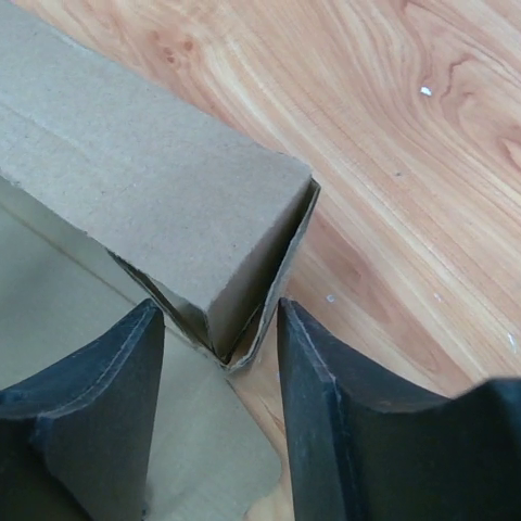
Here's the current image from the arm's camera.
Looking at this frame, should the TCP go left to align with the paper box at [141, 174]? Yes
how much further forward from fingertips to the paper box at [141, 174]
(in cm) 0.6 cm
